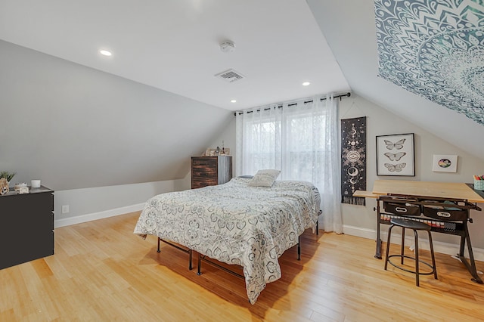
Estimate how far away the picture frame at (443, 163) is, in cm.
269.3
